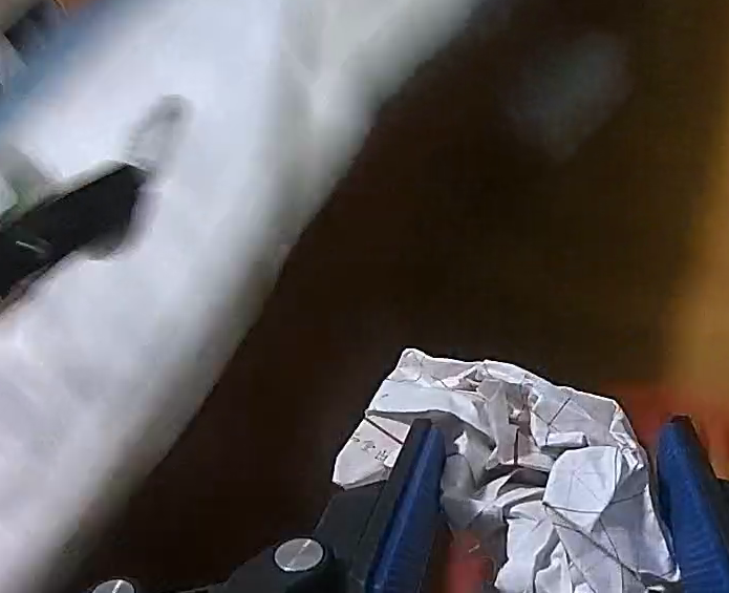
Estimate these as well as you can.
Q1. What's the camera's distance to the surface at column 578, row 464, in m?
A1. Its depth is about 0.109 metres.

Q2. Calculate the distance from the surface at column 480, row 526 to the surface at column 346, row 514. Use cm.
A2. Close to 3.4 centimetres.

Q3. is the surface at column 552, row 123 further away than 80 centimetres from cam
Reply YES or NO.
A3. YES

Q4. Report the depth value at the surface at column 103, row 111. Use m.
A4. That's 0.736 metres.

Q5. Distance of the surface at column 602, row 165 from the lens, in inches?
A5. I'd estimate 38.0 inches.

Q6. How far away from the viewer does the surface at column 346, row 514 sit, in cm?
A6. 9.7 centimetres.

